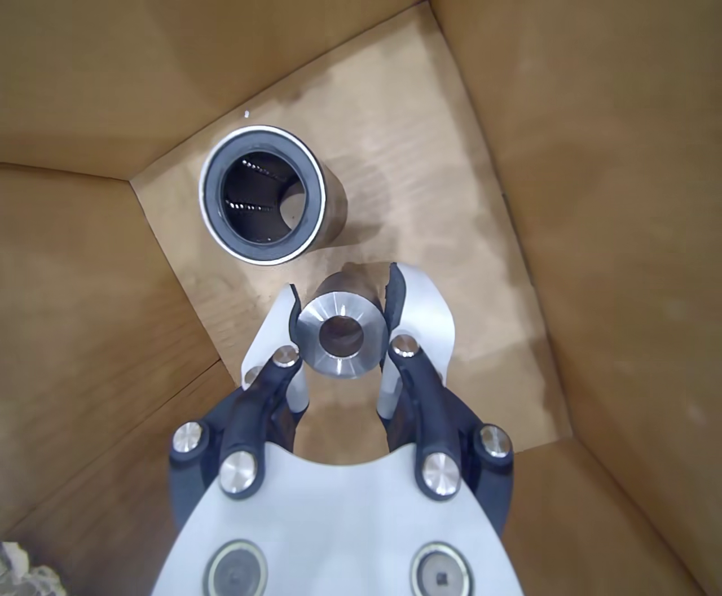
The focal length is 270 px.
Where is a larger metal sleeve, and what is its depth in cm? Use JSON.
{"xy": [265, 194], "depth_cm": 13.8}
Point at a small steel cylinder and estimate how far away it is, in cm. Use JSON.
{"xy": [338, 339], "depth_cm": 11.4}
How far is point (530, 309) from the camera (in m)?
0.161
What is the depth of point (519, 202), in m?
0.138
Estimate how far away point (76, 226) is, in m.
0.136
